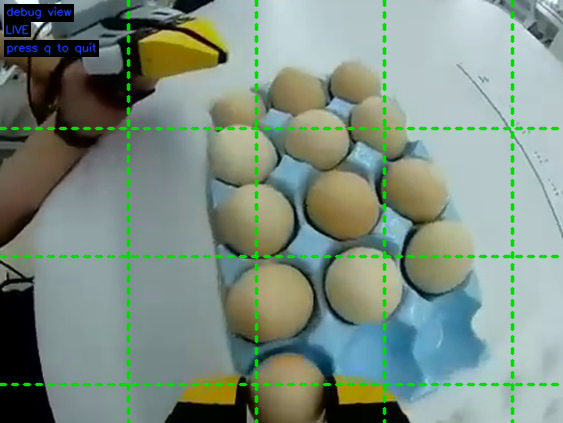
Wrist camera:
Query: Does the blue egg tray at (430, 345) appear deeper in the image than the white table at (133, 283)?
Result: no
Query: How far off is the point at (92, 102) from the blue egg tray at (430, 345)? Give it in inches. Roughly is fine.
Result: 13 inches
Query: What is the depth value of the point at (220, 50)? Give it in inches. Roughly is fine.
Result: 5 inches
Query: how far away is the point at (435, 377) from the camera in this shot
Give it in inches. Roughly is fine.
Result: 4 inches
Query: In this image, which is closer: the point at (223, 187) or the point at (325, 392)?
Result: the point at (325, 392)
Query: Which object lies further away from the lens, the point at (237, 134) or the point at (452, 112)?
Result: the point at (452, 112)
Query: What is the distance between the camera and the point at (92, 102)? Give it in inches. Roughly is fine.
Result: 7 inches
